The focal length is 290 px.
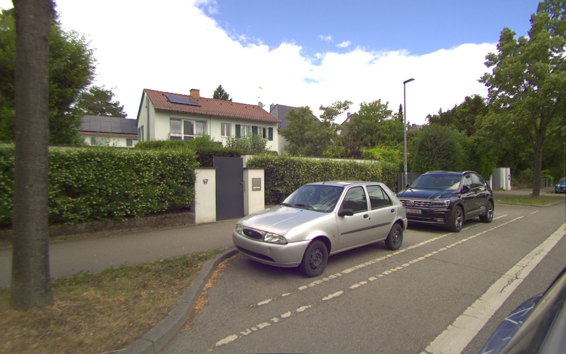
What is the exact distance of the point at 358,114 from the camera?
44.8 m

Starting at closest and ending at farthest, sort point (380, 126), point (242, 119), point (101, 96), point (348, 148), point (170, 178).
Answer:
1. point (170, 178)
2. point (101, 96)
3. point (348, 148)
4. point (242, 119)
5. point (380, 126)

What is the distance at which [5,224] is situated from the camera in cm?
582

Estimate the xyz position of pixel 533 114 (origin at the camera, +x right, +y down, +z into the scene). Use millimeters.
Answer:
(16645, -3694, 19161)

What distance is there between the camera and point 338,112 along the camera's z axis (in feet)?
46.9

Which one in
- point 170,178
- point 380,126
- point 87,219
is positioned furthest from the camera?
point 380,126

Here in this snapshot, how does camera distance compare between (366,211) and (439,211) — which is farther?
(439,211)

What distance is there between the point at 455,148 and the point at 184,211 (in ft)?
55.7

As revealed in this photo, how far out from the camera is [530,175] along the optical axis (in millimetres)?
32628

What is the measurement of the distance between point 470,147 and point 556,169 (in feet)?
103

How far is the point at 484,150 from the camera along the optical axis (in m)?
23.0

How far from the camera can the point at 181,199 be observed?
744cm

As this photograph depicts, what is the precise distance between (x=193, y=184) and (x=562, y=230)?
10195mm

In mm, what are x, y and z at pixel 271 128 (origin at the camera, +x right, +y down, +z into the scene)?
(-688, -4116, 27721)

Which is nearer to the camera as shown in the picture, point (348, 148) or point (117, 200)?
point (117, 200)

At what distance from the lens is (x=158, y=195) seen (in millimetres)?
7132

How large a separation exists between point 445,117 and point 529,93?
25.3 meters

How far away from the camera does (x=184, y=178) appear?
7517 mm

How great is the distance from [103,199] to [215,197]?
107 inches

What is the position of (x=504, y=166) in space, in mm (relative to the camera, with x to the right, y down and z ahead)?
(21232, -629, 27560)

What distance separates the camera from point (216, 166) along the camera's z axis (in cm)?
807

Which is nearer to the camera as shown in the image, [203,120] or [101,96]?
[101,96]

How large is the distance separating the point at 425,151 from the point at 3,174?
1905cm
